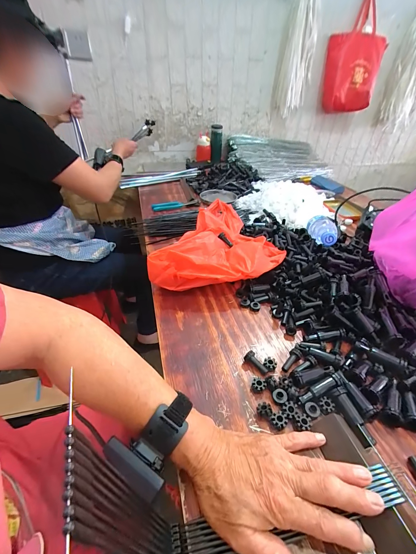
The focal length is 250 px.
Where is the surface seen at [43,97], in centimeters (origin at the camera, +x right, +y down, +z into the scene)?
(-57.2, -62.4, 87.9)

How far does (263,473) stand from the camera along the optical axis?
238 millimetres

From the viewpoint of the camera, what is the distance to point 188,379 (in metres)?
0.36

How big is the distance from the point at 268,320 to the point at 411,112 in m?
1.72

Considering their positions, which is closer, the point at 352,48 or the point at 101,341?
the point at 101,341

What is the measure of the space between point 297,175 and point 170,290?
0.91 metres

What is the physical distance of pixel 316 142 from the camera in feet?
4.67

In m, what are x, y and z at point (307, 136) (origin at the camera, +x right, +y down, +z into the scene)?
(0.544, -0.774, 1.388)

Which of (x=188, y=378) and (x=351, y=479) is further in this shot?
(x=188, y=378)

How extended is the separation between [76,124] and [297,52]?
101.2cm

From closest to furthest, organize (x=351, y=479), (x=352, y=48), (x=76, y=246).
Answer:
1. (x=351, y=479)
2. (x=76, y=246)
3. (x=352, y=48)

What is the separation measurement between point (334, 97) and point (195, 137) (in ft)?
2.27

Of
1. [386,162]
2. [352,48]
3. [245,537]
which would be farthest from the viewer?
[386,162]

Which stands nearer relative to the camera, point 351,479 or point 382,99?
point 351,479

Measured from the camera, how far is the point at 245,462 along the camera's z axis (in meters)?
0.25

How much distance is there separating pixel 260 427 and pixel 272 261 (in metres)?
0.30

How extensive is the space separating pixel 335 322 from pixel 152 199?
2.424 feet

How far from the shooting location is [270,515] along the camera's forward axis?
21.5 cm

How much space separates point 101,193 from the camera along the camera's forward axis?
77.4 centimetres

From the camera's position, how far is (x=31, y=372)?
1.13 meters

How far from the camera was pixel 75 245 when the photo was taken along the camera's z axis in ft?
2.83

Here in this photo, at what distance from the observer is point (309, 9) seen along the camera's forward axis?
1034mm

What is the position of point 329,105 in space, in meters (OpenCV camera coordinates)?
(0.601, -0.851, 1.257)
